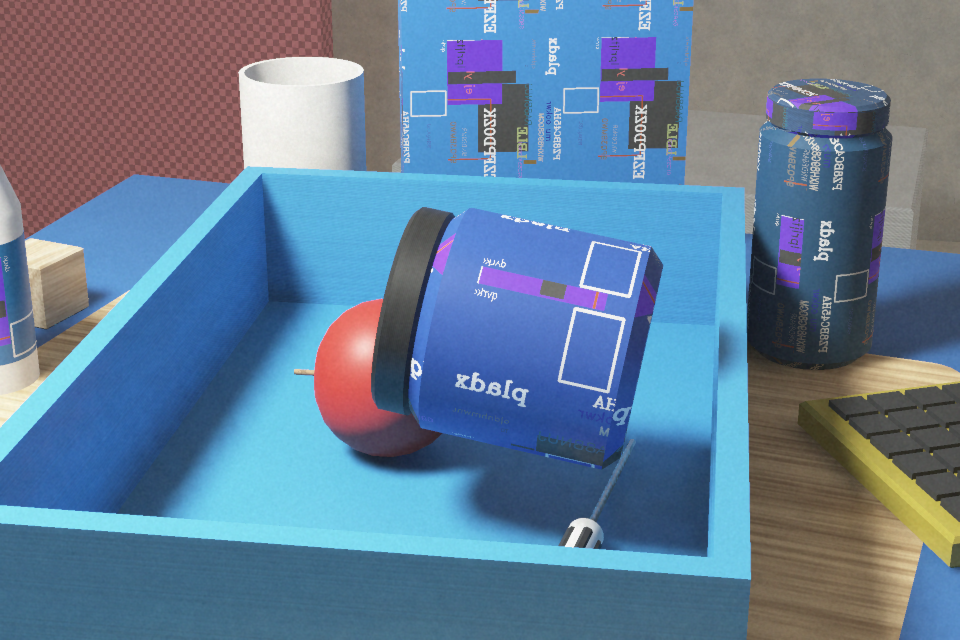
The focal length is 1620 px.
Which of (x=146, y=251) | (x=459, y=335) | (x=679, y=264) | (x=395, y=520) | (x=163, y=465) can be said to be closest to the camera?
(x=459, y=335)

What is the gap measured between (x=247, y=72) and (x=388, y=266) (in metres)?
0.154

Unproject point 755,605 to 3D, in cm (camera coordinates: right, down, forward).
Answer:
(10.2, 10.6, 60.2)

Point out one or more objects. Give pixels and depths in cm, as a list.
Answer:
- block [56,281]: 84.6 cm

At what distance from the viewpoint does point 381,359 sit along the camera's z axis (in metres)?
0.599

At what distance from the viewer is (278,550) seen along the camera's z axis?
497 mm

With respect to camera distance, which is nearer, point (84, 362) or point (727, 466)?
point (727, 466)

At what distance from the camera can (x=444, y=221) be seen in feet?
2.015

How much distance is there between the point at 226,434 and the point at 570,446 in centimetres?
19.3

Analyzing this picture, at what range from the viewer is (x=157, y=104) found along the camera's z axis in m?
2.784

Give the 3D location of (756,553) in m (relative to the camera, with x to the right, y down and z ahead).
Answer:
(0.108, 0.092, 0.636)

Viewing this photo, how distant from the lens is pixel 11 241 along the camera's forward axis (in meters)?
0.753

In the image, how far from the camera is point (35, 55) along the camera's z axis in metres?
2.819

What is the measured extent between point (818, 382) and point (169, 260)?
0.313 m

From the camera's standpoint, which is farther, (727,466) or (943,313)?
(943,313)

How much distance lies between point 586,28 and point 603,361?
13.82 inches

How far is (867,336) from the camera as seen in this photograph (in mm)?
798

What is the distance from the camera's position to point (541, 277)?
59.1cm
